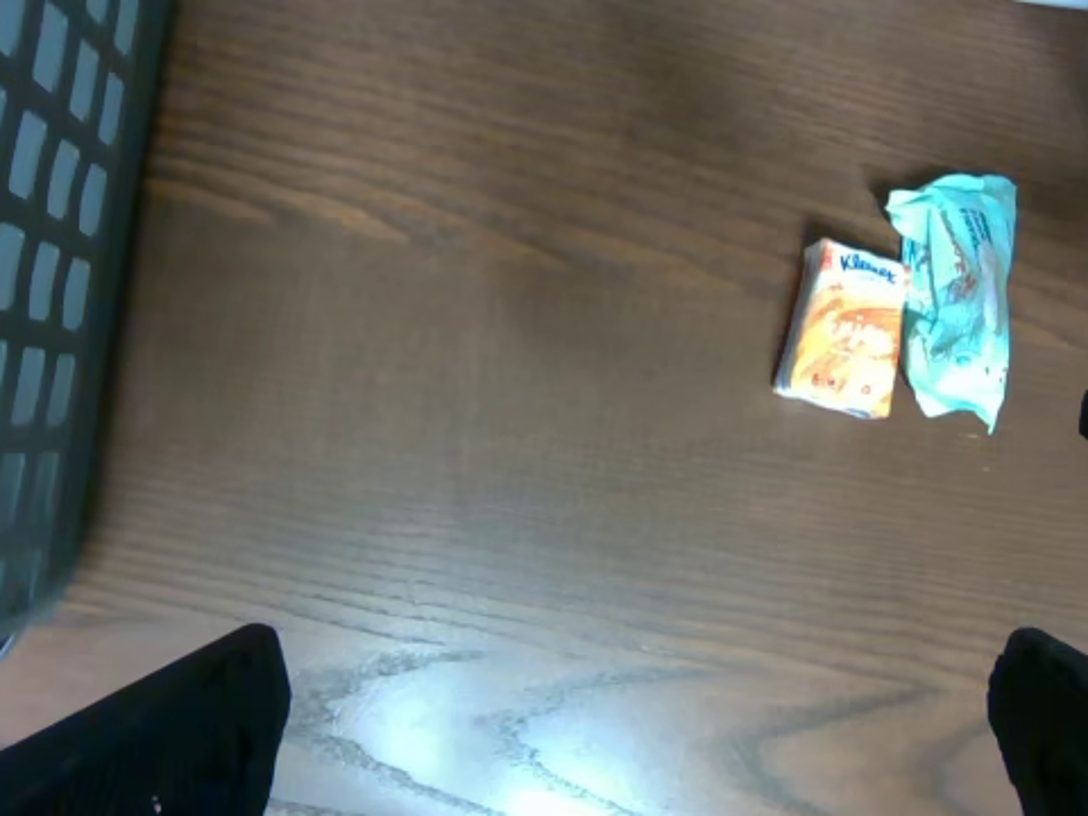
<question>If the camera rolled a half turn around its lens axis, which side of the image would the orange packet seen at (842,350) be on, left or right?</question>
<answer>left</answer>
<question>Suppose the picture is rotated 270 degrees counterclockwise. Is the orange packet seen at (842,350) then in the top or bottom half?</question>
<answer>bottom</answer>
